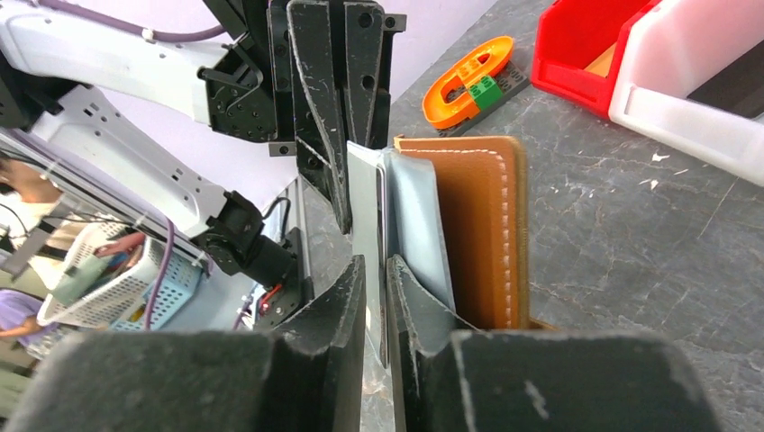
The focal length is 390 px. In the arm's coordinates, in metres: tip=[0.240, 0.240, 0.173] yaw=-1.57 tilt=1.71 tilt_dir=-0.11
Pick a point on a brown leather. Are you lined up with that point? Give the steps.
Brown leather: at (481, 168)
Spot straight below the gripper: (375, 261)
Error right in the image ~ 0.053 m
Error up in the image ~ -0.002 m
Image right, in the arm's axes = (cos(yaw), sin(yaw)) = (cos(-1.57), sin(-1.57)) = (0.001, -1.000)
Image up, in the arm's axes = (-sin(yaw), cos(yaw)) = (1.000, 0.001)
Move = error right * image right + error up * image up = 0.053 * (0.001, -1.000) + (-0.002) * (1.000, 0.001) = (-0.002, -0.053) m
Goal = tip + move = (0.240, 0.240) + (-0.002, -0.053) = (0.238, 0.187) m
Length of the move = sqrt((-0.002)**2 + (-0.053)**2) = 0.053 m
Lined up (within 0.02 m)? 0.053 >= 0.02, so no
